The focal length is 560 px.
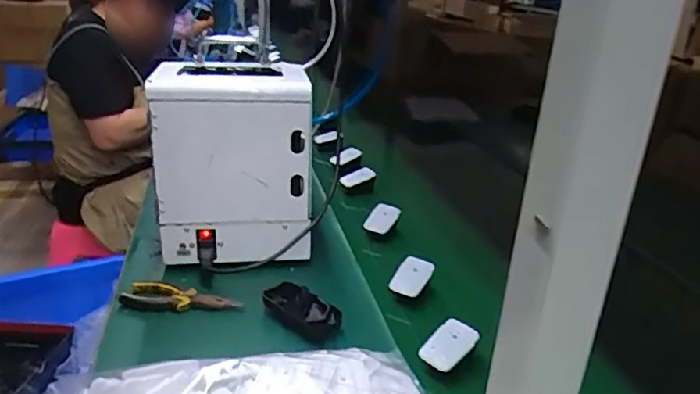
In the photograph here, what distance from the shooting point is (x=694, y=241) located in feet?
4.46

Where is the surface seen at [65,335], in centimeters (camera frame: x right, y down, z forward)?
(-48.6, 23.7, 95.1)

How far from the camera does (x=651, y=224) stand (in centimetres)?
140.7

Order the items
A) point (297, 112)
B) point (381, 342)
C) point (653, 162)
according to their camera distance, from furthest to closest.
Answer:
1. point (653, 162)
2. point (297, 112)
3. point (381, 342)

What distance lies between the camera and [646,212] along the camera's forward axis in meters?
1.41

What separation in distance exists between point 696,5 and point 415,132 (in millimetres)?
875

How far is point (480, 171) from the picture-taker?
1.61 m

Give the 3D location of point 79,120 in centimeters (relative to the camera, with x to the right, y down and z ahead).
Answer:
(-66.1, -18.6, 136.0)

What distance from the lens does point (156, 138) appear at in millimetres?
742

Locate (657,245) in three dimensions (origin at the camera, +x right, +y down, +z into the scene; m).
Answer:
(0.776, 0.121, 1.406)

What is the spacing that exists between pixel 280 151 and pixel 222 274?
19.7 centimetres

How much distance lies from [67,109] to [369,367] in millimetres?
1140

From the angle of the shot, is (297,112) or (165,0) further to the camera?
(165,0)

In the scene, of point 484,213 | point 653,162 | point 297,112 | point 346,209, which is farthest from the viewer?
point 484,213

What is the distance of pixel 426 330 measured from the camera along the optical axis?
29.31 inches

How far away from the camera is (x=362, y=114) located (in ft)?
6.21

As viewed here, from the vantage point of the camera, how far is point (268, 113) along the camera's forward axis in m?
0.74

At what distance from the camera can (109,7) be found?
1.38 m

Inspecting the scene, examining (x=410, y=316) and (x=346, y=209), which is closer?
(x=410, y=316)

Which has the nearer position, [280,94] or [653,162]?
[280,94]

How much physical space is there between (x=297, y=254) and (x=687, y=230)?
105.6 centimetres

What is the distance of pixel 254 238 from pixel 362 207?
0.35 meters

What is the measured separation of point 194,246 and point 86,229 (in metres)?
0.86
